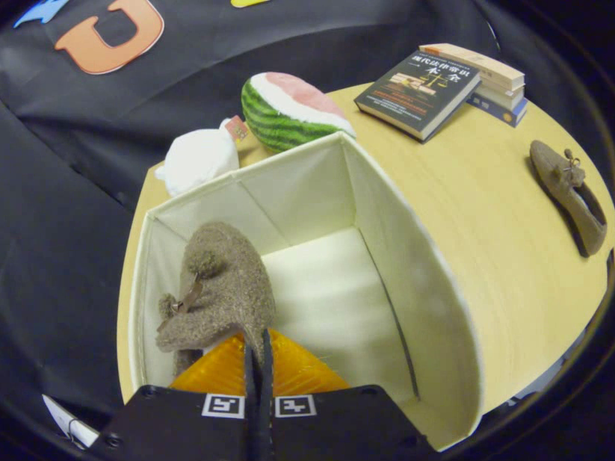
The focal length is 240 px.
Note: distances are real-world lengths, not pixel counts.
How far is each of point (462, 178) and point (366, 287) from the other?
0.248 metres

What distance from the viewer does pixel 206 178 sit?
331mm

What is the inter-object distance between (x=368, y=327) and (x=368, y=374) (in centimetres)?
6.2

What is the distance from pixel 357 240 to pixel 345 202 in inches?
2.50

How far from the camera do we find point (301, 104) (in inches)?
11.91

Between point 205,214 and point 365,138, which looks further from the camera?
point 365,138

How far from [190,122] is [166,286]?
23.90 inches

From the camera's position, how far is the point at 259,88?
0.320 metres

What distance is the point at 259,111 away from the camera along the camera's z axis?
0.319m

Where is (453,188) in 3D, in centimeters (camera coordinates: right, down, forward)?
(22.2, -6.8, 30.7)

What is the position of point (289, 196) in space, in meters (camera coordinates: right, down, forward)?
(-0.016, -0.036, 0.222)

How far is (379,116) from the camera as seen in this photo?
1.333 feet

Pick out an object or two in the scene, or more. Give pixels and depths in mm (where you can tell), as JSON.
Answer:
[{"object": "wooden table", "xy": [484, 206]}, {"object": "storage box", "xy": [425, 281]}, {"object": "white bag", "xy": [198, 160], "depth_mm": 321}, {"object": "cut watermelon", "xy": [287, 113], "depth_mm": 303}]

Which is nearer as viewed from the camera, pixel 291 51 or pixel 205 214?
pixel 205 214

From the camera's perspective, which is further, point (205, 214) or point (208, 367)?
point (205, 214)

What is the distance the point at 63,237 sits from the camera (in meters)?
0.463

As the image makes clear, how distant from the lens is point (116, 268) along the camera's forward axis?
656mm

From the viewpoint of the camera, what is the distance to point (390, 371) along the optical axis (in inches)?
7.85
